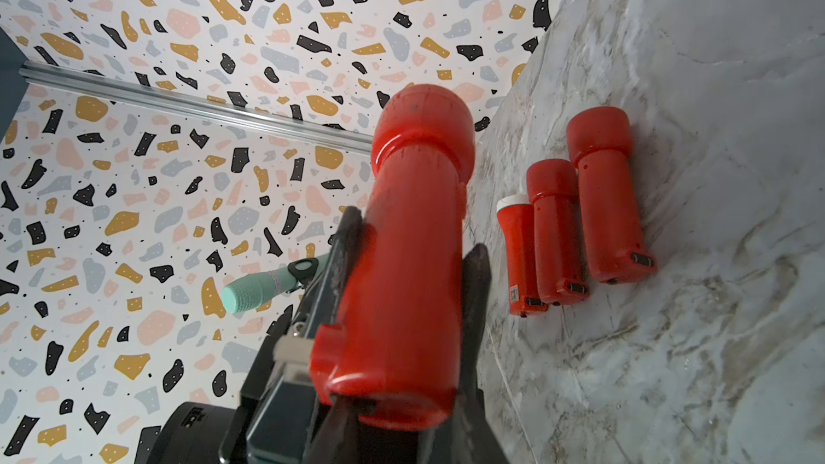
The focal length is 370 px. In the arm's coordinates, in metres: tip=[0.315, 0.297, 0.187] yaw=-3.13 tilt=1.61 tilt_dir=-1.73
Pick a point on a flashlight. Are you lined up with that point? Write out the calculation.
Flashlight: pixel (410, 273)
Spot straight below the gripper: (407, 411)
Offset right in the image: about 0.029 m
Offset up in the image: about 0.014 m
Image right, in the arm's axes = (cos(yaw), sin(yaw)) = (cos(-3.13), sin(-3.13)) = (-1.000, -0.012)
Image up, in the arm's axes = (-sin(yaw), cos(yaw)) = (0.012, -1.000)
Move = offset right * image right + offset up * image up = 0.029 * (-1.000, -0.012) + 0.014 * (0.012, -1.000) = (-0.029, -0.014) m
New position = tip + move = (0.315, 0.297) + (-0.029, -0.014) = (0.286, 0.283) m
Length of the move = sqrt((-0.029)^2 + (-0.014)^2) = 0.032 m
Lined up (within 0.02 m)? 0.032 >= 0.02, so no
